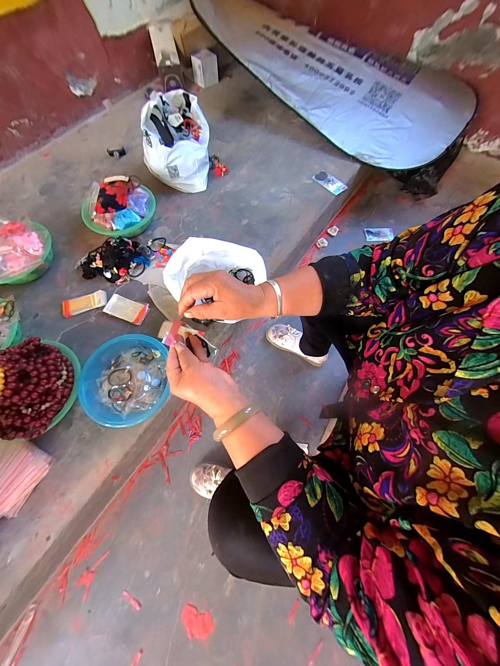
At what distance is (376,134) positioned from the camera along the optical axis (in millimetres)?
991

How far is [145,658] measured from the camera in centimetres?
56.0

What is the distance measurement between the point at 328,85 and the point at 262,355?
4.236 ft

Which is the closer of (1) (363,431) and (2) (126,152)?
(1) (363,431)

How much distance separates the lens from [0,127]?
89.7 cm

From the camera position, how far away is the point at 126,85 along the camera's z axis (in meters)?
1.147

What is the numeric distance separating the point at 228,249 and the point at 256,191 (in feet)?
1.472

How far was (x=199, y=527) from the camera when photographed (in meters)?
0.657

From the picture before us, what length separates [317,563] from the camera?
0.697ft

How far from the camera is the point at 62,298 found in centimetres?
71.1

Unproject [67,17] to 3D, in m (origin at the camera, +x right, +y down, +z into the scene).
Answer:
(-0.717, -1.239, 0.869)

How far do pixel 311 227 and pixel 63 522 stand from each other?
1110 mm

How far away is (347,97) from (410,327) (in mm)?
1350

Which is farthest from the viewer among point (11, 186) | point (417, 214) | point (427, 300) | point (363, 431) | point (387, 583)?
point (417, 214)

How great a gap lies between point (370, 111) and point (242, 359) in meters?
1.262

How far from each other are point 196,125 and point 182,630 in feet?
5.355

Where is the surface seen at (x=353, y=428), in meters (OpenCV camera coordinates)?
(0.143, 0.132, 0.305)

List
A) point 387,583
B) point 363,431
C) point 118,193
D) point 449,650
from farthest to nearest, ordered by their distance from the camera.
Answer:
1. point 118,193
2. point 363,431
3. point 387,583
4. point 449,650

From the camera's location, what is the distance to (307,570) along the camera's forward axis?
0.697 ft

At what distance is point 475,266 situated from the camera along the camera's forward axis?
0.197 meters

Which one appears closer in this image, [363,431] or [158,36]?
[363,431]

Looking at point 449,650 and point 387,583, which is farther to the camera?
point 387,583

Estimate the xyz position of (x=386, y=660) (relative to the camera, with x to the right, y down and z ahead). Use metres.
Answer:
(0.096, 0.232, 0.156)
